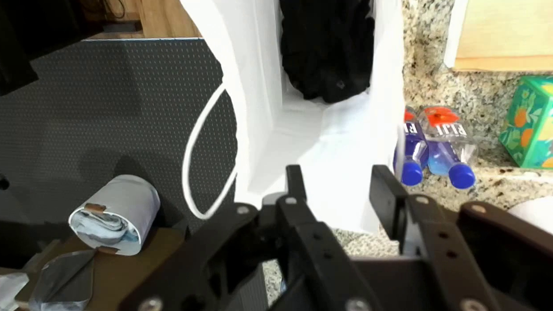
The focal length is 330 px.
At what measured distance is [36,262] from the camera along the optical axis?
7.588 ft

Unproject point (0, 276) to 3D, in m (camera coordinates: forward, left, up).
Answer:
(2.060, 1.731, -0.760)

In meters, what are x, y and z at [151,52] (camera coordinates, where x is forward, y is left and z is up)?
(1.482, 0.566, 0.467)

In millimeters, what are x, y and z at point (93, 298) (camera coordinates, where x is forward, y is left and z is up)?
(1616, 903, -705)

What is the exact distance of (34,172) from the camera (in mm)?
2037

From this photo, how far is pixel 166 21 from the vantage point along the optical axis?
4.672 ft

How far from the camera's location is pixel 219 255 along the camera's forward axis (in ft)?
0.319

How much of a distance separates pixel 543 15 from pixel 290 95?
380 mm

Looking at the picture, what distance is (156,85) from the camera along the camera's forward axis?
156.2 cm

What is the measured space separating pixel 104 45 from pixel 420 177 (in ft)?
5.072

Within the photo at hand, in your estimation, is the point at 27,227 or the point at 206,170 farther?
the point at 27,227

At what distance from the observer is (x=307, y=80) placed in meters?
0.519

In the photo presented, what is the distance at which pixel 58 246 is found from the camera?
231.6cm

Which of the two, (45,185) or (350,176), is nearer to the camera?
(350,176)

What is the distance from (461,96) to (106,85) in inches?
62.46

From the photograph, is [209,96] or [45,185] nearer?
[209,96]

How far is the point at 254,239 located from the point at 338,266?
41 mm

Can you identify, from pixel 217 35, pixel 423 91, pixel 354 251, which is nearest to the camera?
pixel 217 35

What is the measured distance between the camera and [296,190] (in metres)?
0.139

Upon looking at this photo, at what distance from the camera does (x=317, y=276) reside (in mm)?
78

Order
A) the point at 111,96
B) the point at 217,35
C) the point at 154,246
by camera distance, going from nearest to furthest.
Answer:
the point at 217,35 < the point at 111,96 < the point at 154,246

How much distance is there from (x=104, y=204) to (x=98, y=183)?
390 mm

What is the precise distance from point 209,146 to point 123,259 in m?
0.810
